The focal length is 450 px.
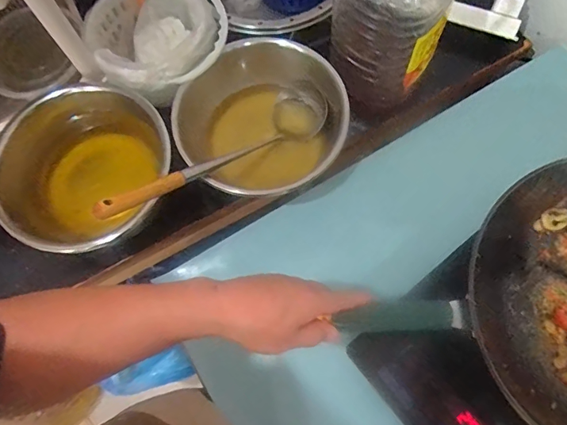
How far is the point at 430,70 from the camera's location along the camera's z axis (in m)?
0.785

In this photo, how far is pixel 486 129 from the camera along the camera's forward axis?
0.731 meters

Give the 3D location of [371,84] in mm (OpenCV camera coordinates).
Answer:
(144, -209, 729)

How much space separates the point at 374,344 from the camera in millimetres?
562

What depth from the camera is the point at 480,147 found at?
730 mm

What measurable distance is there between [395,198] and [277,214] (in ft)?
0.621

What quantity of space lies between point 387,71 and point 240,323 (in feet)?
1.476

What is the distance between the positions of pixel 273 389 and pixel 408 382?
18.9cm

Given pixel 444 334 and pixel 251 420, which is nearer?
pixel 444 334

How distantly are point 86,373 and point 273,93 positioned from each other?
0.533 m

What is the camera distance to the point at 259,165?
0.736m

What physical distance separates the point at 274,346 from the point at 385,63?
0.452 m

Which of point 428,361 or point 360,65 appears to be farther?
point 360,65

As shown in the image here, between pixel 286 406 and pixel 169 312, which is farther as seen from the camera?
pixel 286 406

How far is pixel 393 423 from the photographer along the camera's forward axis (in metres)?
0.604

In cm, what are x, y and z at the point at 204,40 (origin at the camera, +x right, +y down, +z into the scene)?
(-12.0, -26.3, 69.1)

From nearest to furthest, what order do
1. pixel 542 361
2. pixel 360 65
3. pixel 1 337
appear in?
pixel 1 337 → pixel 542 361 → pixel 360 65

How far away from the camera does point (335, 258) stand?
683mm

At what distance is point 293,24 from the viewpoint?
28.56 inches

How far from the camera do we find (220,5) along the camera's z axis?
0.730m

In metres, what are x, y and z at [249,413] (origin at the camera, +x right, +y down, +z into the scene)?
(-0.047, 0.279, 0.626)

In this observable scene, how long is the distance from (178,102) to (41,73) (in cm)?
22.4

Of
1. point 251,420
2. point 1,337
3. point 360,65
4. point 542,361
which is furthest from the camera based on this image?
point 360,65
